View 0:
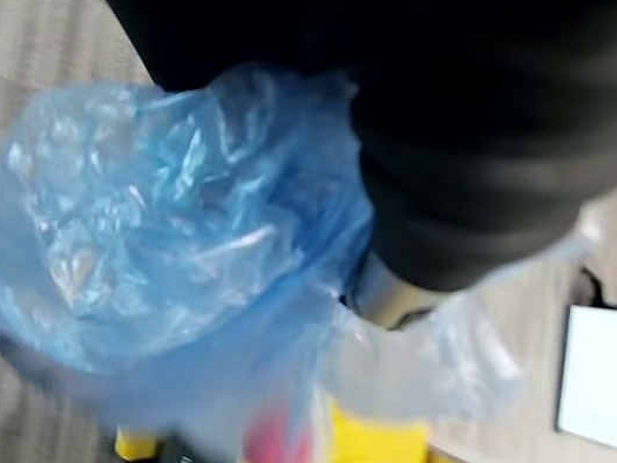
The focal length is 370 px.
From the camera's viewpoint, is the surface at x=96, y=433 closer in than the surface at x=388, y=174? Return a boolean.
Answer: false
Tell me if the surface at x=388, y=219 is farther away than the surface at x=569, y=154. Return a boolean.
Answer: true
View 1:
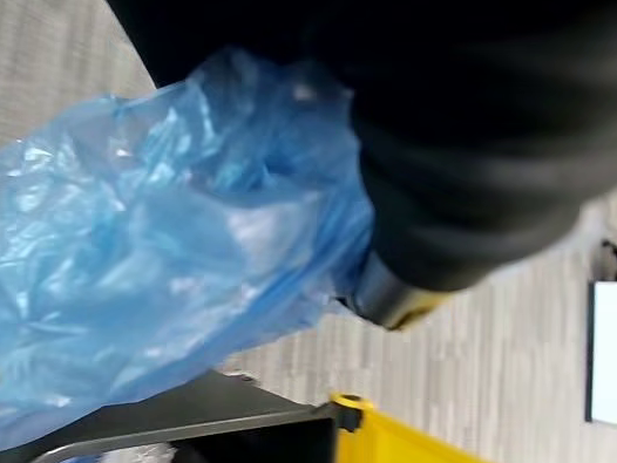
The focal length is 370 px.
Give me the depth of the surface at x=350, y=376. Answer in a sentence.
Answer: The camera sees the surface at x=350, y=376 at a depth of 89.5 centimeters.
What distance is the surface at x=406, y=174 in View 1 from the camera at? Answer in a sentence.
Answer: Judging by eye, the surface at x=406, y=174 in View 1 is 6.1 centimeters from the camera.
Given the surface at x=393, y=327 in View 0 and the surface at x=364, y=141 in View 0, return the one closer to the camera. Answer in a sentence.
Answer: Between the surface at x=364, y=141 in View 0 and the surface at x=393, y=327 in View 0, the nearer to the camera turns out to be the surface at x=364, y=141 in View 0.
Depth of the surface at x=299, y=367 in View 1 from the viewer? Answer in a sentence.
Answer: Judging by eye, the surface at x=299, y=367 in View 1 is 82.3 centimeters from the camera.
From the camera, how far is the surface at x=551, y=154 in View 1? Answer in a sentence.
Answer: The camera is separated from the surface at x=551, y=154 in View 1 by 4.9 centimeters.
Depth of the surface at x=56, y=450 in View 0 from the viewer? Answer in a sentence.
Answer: The surface at x=56, y=450 in View 0 has a depth from the camera of 56.9 centimeters.
